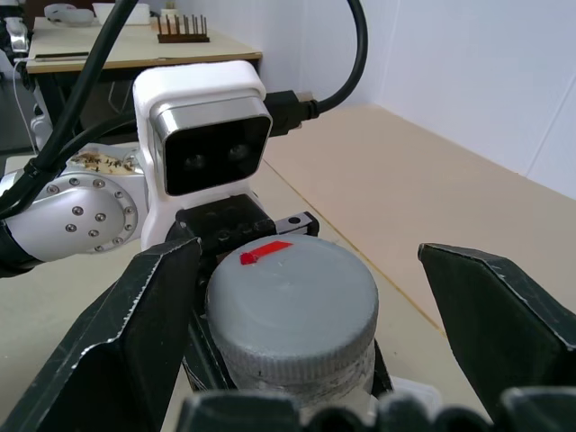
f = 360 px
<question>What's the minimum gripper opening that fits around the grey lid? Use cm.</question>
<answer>roughly 4.6 cm</answer>
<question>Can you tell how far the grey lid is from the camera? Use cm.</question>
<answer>About 9.1 cm.</answer>
